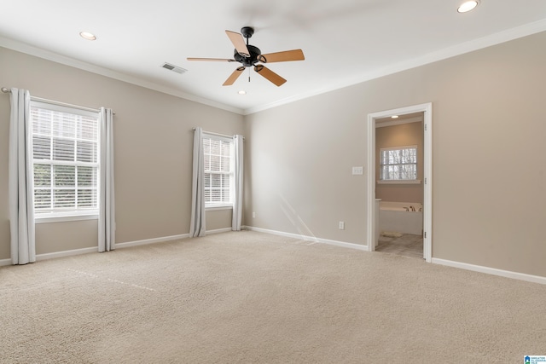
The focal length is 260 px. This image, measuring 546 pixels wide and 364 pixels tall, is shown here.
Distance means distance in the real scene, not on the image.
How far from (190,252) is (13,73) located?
3.33m

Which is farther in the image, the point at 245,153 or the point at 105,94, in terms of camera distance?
the point at 245,153

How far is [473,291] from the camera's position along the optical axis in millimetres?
2600

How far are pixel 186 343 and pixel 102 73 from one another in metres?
4.21

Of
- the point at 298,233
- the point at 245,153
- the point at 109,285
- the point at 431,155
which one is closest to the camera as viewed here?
the point at 109,285

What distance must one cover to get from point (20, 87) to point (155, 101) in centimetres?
178

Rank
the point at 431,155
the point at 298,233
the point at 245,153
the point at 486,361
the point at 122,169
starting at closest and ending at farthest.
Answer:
the point at 486,361 < the point at 431,155 < the point at 122,169 < the point at 298,233 < the point at 245,153

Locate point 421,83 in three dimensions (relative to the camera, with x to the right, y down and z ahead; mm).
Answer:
(2097, -1390, 3650)

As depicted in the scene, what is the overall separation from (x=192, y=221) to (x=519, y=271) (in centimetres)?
495

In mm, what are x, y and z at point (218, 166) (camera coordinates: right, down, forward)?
(-1231, -349, 5855)

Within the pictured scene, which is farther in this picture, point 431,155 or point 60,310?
point 431,155

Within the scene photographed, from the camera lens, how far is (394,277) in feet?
9.78

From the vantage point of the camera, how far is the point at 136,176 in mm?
4438

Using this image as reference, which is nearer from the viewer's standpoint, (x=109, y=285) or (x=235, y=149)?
(x=109, y=285)

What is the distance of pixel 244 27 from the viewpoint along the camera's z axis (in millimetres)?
2939

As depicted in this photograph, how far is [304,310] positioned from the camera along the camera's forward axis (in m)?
2.18

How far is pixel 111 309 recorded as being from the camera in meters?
2.20

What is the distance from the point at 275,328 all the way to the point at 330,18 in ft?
10.0

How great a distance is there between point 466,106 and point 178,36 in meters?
3.71

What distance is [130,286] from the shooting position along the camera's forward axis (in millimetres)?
2701

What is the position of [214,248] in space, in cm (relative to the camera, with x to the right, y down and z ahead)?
(-97, 111, 429)

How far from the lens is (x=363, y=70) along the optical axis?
13.3 ft

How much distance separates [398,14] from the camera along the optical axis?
270 cm
